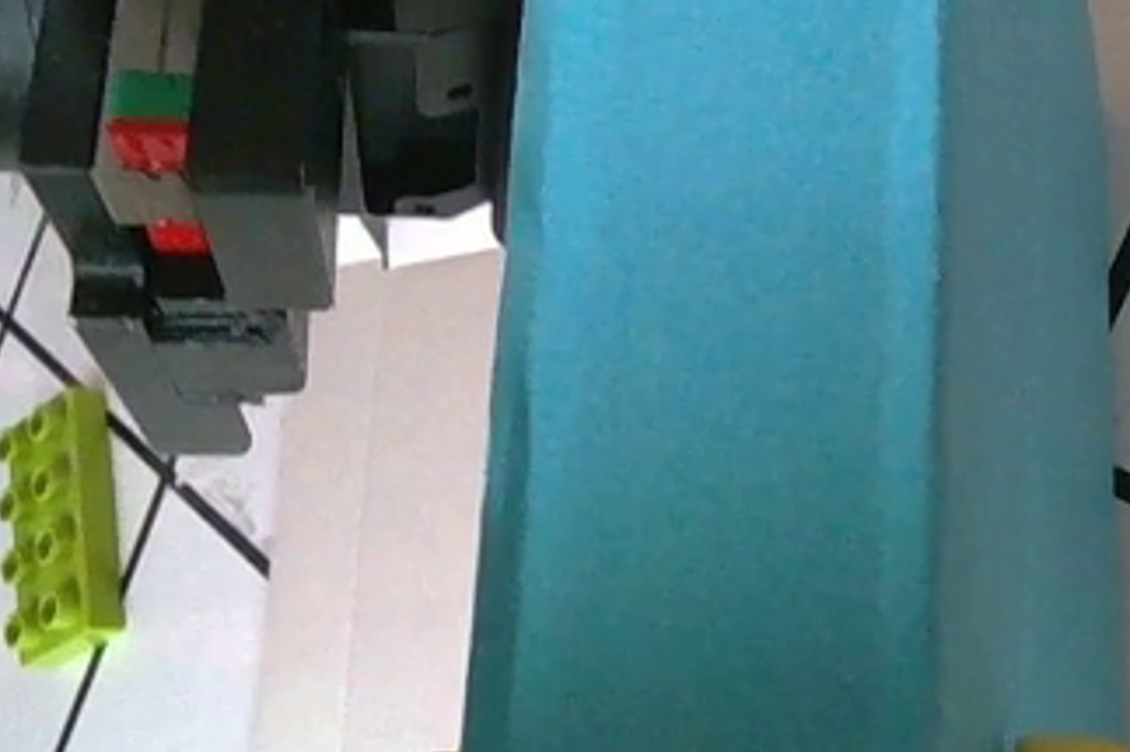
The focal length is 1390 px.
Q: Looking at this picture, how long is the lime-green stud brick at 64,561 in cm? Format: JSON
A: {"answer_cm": 6.3}
